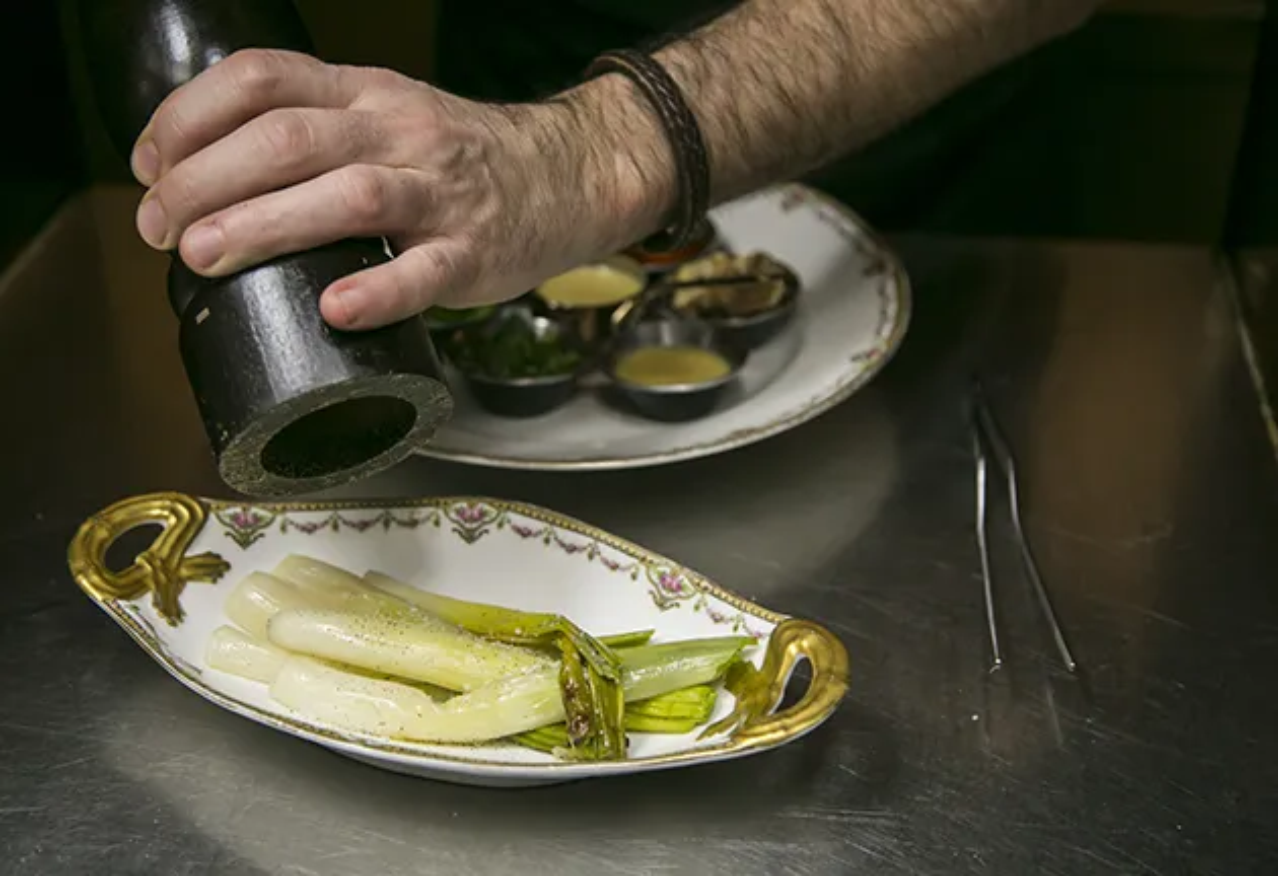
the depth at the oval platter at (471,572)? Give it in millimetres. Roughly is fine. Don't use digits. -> Nine hundred fifty-seven millimetres.
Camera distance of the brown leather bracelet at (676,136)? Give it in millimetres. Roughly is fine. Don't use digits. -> Nine hundred seventy-five millimetres.
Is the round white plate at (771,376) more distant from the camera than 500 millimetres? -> Yes.
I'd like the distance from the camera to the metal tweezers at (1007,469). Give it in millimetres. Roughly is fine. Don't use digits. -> One thousand fifty-six millimetres.
